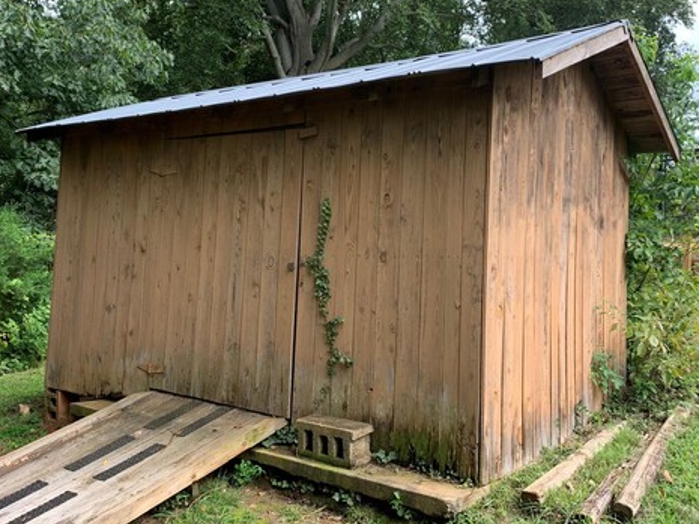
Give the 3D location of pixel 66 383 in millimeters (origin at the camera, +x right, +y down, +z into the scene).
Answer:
(-2274, 979, 5291)

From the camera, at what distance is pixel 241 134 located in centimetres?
446

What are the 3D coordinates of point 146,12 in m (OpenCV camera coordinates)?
(-3.25, -4.00, 10.35)

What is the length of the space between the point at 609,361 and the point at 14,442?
4731 mm

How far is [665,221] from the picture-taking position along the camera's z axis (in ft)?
20.4

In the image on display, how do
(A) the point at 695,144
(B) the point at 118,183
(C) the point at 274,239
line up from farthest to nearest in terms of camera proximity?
1. (A) the point at 695,144
2. (B) the point at 118,183
3. (C) the point at 274,239

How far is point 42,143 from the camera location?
1011 cm

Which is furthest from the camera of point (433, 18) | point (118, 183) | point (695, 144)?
point (433, 18)

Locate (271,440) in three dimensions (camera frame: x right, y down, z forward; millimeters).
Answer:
(-483, 1095, 4131)

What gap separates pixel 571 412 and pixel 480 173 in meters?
2.10

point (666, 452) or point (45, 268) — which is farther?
point (45, 268)

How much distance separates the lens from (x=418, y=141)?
380 centimetres

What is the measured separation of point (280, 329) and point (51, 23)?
698 centimetres

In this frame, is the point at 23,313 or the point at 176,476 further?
the point at 23,313

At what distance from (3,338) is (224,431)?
18.5ft

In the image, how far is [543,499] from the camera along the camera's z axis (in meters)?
3.50

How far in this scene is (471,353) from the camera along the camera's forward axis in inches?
140

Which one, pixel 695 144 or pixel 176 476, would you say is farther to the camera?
pixel 695 144

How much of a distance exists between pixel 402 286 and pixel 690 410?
2886 mm

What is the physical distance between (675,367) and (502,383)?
2.62 m

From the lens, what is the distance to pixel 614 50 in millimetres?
4594

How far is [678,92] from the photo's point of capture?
636 cm

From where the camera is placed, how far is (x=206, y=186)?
4.61 meters
